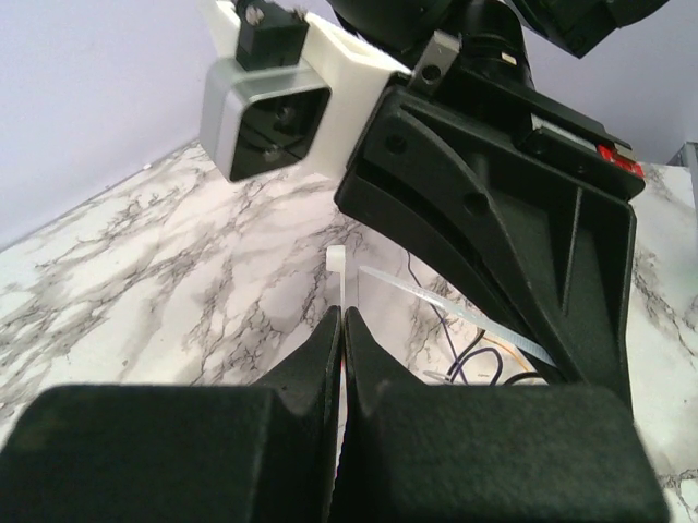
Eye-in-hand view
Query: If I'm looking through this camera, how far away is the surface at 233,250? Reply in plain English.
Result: In this image, the depth of the surface at 233,250 is roughly 18.6 in.
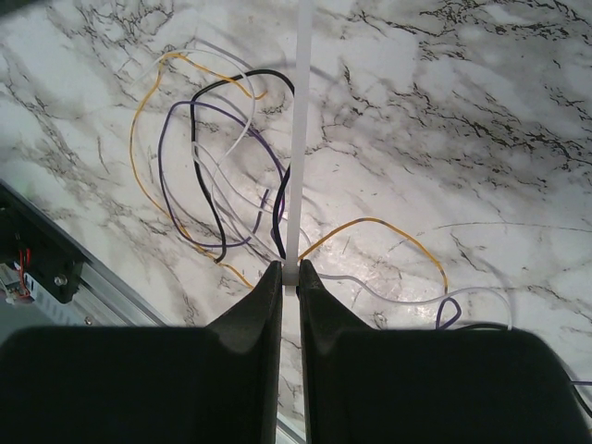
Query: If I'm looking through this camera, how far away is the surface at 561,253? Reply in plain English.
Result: In this image, the depth of the surface at 561,253 is roughly 7.3 in.
